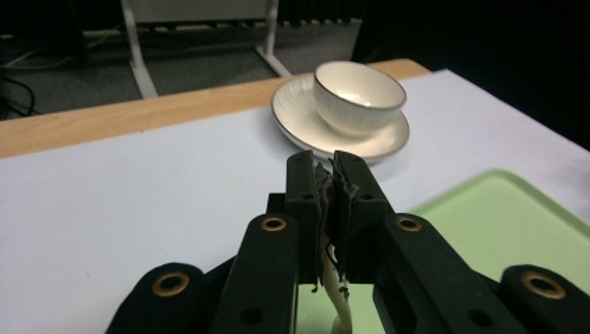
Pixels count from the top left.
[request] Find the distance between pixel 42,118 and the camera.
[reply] 36.8 cm.
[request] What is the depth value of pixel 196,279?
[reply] 5.9 cm.
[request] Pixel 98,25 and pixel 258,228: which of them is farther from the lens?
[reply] Pixel 98,25.
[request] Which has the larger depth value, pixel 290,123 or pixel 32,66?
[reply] Pixel 32,66.
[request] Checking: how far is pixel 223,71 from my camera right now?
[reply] 173.3 cm.
